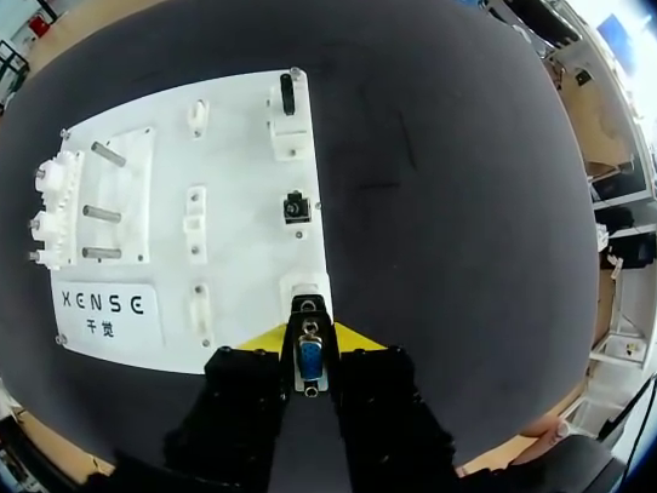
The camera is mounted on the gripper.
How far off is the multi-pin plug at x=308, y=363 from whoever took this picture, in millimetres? 94
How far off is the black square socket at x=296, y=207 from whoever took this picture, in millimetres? 163
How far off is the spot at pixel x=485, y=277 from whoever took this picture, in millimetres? 210
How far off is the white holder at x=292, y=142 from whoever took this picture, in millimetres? 174
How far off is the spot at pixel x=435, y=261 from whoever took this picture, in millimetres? 204
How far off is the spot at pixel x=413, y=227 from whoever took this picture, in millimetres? 203
